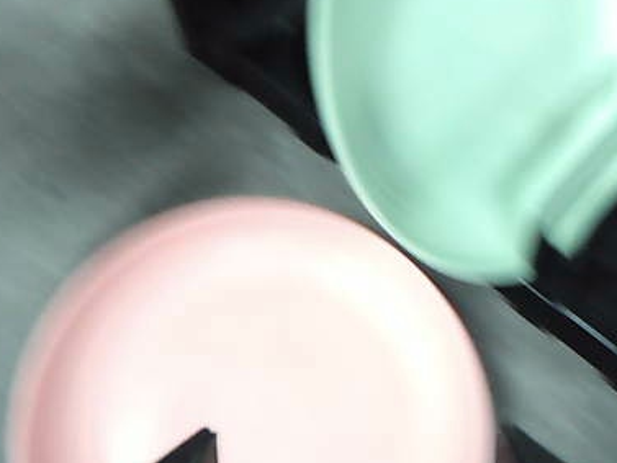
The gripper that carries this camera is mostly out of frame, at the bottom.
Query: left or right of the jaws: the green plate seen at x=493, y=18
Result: right
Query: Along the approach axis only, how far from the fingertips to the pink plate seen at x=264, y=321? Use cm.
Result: 23.0
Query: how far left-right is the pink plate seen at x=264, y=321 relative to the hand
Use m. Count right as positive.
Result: -0.046
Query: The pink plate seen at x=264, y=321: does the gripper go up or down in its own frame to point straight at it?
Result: down
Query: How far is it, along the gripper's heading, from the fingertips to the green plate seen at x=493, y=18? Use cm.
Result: 25.6
